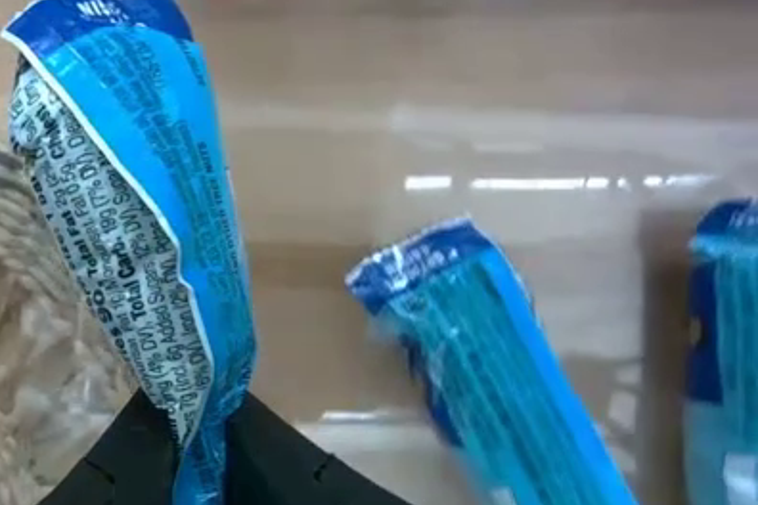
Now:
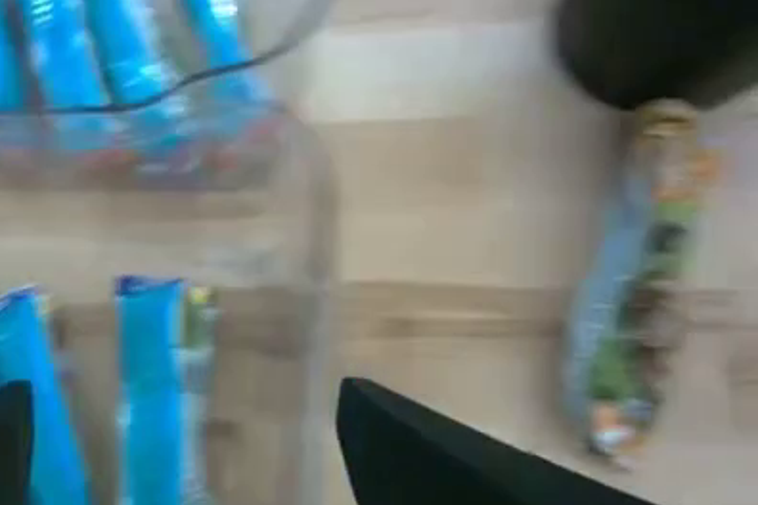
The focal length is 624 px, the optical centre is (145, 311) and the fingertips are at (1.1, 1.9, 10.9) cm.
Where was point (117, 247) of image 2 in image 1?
[659, 131]
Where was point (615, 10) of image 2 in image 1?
out of view
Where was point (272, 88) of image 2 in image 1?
out of view
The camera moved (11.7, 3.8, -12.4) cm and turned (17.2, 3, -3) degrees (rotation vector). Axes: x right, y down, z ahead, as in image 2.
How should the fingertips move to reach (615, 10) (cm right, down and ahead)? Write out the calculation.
In image 1: out of view, so can't triangulate
Depth: about 21.4 cm
Right of the camera: about 16.4 cm
Down from the camera: about -10.5 cm
Offset = (right, down, depth) - fingertips = (16.4, -10.5, 21.4) - (1.1, 1.9, 10.9) = (15.3, -12.4, 10.5) cm
If I closed now, would that point be between the fingertips? no
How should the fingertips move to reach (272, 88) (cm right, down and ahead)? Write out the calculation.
In image 1: out of view, so can't triangulate
Depth: about 28.7 cm
Right of the camera = (x - centre x) * depth / focal length = (272 - 145) * 28.7 / 624 = 5.8 cm
Down from the camera = (y - centre y) * depth / focal length = (88 - 311) * 28.7 / 624 = -10.3 cm
Offset = (right, down, depth) - fingertips = (5.8, -10.3, 28.7) - (1.1, 1.9, 10.9) = (4.7, -12.2, 17.8) cm
If I closed now, would that point be between the fingertips? no
